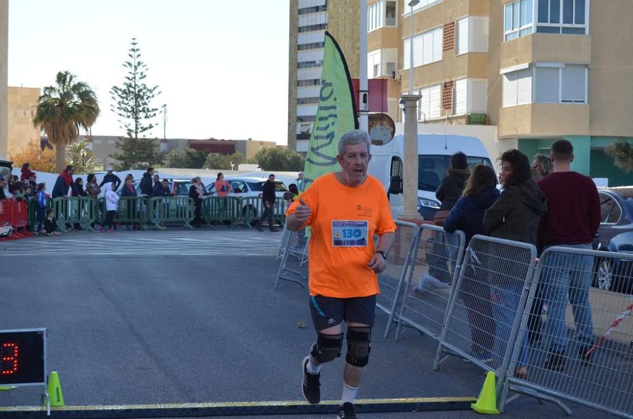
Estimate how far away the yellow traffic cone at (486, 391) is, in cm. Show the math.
Endpoints: (489, 371), (493, 414)
Actual size ≈ 31.2 cm
Size in the image = √((493 - 489)² + (414 - 371)²) = 43 px
Focal length ≈ 920 px
Depth = focal length · actual size / size in the image = 920 · 31.2 / 43 = 667.5 cm
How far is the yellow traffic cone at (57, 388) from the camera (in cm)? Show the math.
Endpoints: (51, 371), (58, 406)
Actual size ≈ 25.2 cm
Size in the image = √((58 - 51)² + (406 - 371)²) = 36 px
Depth = focal length · actual size / size in the image = 920 · 25.2 / 36 = 644.0 cm
